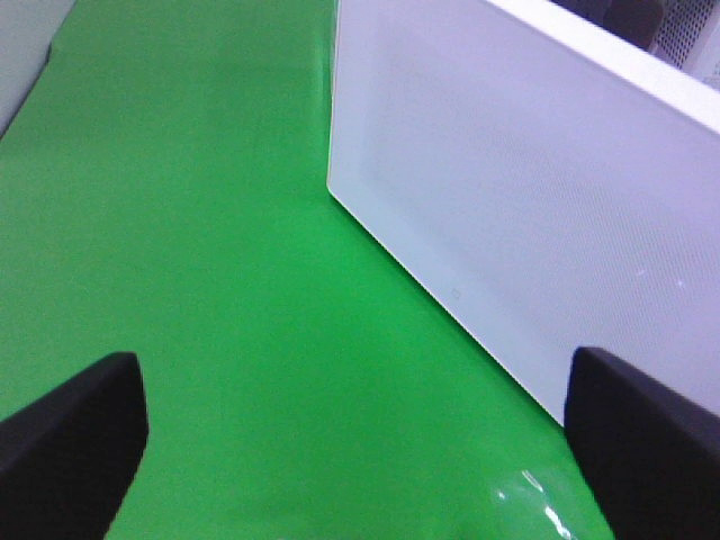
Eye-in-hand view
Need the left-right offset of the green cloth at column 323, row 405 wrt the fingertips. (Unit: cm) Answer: left by 2.2
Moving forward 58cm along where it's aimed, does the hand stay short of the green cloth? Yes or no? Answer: No.
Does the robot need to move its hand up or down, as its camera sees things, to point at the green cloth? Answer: down
